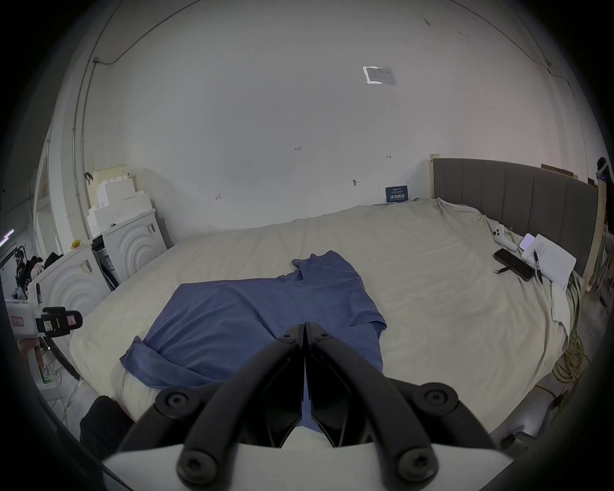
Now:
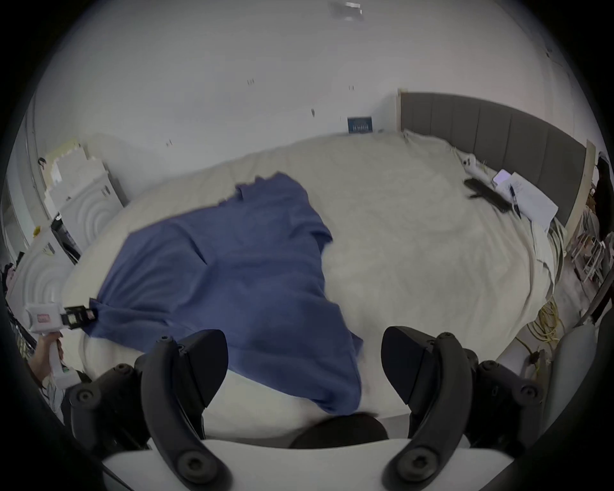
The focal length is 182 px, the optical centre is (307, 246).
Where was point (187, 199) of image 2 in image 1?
[241, 263]
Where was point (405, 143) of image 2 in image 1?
[440, 214]
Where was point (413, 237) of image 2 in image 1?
[450, 321]
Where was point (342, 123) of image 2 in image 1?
[380, 193]
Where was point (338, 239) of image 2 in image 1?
[391, 326]
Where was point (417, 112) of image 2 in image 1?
[449, 179]
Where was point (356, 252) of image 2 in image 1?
[406, 337]
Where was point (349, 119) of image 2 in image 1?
[387, 188]
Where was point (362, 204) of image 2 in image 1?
[409, 291]
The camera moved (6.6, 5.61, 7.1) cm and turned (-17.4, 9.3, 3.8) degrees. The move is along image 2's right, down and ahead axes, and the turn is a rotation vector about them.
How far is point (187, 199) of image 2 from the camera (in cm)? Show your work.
Same point in image 1: (241, 263)
Lens distortion: too large to triangulate
Estimated depth: about 54.8 cm
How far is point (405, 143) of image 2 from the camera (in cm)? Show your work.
Same point in image 1: (440, 214)
Lens distortion: too large to triangulate
Estimated depth: about 67.5 cm
